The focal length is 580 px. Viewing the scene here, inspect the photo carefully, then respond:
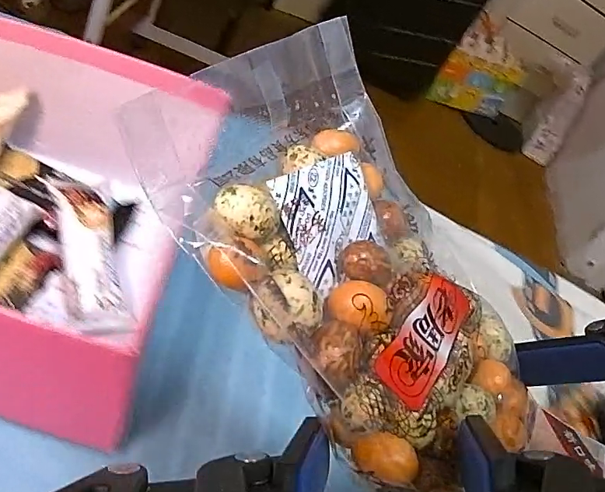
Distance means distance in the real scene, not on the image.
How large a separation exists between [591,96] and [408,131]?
2.088 feet

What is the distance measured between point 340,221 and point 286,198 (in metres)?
0.016

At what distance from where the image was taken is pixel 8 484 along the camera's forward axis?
0.882 feet

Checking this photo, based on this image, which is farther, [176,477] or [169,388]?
[169,388]

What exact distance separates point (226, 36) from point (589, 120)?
1093 mm

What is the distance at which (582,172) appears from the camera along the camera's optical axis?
1549 mm

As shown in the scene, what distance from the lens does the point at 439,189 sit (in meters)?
1.442

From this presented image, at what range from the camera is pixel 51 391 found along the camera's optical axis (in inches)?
10.02

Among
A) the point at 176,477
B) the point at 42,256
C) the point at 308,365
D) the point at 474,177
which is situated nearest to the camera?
the point at 308,365

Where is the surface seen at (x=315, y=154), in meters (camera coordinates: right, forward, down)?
(0.003, 0.160, -0.025)

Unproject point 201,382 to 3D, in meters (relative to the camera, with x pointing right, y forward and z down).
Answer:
(-0.066, 0.360, 0.085)

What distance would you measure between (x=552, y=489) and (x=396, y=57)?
1.575 meters

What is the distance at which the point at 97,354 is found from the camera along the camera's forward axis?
22.7 cm

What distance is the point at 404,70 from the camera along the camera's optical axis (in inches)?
61.60

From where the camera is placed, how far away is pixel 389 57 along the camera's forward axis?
1.539 metres

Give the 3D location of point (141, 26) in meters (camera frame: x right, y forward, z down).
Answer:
(-0.379, 1.240, -0.503)

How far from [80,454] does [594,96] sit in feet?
5.840

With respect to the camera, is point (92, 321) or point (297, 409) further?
point (297, 409)

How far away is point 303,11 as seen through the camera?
1.682 m

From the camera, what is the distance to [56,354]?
23.1cm

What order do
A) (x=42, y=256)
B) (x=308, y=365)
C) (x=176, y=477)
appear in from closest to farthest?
1. (x=308, y=365)
2. (x=176, y=477)
3. (x=42, y=256)

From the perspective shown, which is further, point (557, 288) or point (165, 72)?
point (557, 288)

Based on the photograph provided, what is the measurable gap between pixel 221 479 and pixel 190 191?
0.075 meters
